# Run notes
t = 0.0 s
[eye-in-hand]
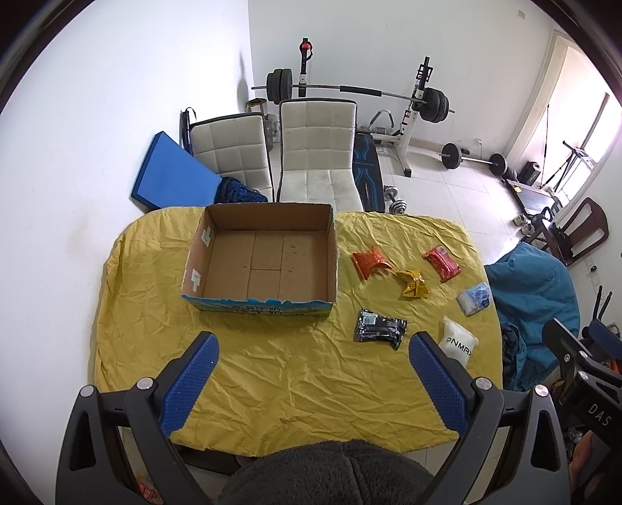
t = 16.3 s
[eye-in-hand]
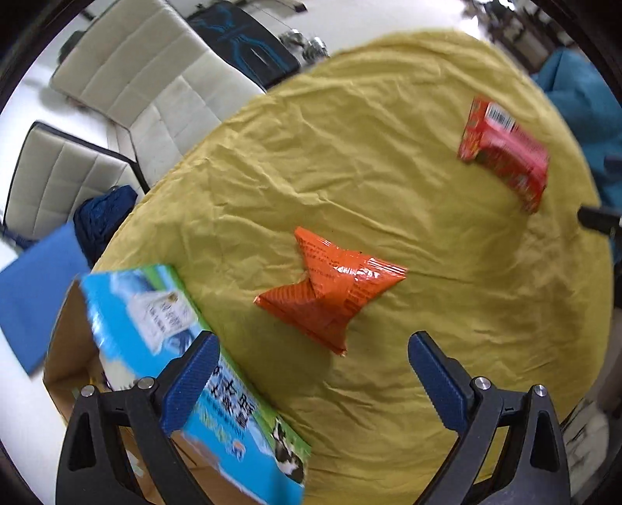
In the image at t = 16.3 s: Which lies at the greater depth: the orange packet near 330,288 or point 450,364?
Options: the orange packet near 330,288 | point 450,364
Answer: the orange packet near 330,288
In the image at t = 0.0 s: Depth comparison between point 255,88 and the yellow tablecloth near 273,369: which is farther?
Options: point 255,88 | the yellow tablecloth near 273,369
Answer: point 255,88
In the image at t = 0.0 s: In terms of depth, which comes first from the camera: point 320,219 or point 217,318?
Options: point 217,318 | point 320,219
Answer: point 217,318
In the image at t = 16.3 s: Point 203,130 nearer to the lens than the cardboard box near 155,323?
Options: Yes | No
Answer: No
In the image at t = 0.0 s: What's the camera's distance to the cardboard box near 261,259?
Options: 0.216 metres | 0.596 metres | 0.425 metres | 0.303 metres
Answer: 0.596 metres
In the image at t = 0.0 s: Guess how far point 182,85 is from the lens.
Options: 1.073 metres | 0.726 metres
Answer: 0.726 metres
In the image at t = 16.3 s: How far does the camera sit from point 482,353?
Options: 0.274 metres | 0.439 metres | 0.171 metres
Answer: 0.171 metres
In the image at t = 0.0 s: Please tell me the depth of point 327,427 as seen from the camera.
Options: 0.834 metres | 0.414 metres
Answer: 0.414 metres
